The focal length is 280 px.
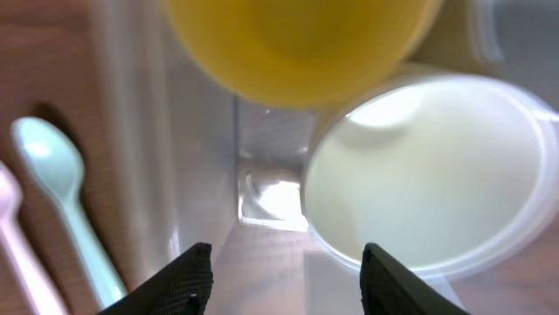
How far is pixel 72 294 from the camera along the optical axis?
0.224 m

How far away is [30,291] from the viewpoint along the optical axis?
0.219 m

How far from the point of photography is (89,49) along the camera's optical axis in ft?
0.538

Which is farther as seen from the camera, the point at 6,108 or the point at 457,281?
the point at 457,281

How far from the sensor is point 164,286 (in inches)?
2.63

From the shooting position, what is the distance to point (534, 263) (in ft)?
0.654

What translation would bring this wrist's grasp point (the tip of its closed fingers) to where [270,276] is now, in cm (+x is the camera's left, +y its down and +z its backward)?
(0.7, 5.5, -11.6)

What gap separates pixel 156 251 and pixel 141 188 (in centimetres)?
5.1

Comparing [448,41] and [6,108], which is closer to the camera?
[448,41]

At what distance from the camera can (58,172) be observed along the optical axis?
0.592ft

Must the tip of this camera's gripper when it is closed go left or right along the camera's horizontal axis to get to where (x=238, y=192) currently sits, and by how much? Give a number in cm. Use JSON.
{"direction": "left", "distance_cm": 2.8}

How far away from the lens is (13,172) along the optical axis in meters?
0.191

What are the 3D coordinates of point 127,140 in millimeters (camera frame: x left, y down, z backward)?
(99, -11, -181)

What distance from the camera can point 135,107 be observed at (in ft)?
0.571

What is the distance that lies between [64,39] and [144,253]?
0.487ft

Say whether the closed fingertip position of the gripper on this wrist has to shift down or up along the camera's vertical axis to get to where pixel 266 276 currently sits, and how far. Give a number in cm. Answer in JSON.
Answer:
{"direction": "down", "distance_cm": 5.5}

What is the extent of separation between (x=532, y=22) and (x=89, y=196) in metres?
0.289

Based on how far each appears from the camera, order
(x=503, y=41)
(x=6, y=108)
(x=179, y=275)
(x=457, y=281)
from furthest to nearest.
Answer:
(x=457, y=281) > (x=6, y=108) > (x=503, y=41) > (x=179, y=275)

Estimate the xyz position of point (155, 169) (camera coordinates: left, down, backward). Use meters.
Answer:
(0.083, 0.007, -0.187)

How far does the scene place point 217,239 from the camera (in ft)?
0.665

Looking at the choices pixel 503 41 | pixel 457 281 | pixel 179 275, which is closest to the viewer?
pixel 179 275

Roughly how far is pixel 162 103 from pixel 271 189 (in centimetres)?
8.7

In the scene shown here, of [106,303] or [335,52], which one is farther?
[106,303]

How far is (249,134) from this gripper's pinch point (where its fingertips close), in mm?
97

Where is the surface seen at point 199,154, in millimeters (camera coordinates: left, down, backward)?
(53, -2, -182)

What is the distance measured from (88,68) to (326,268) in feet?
0.666

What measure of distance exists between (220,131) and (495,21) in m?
0.166
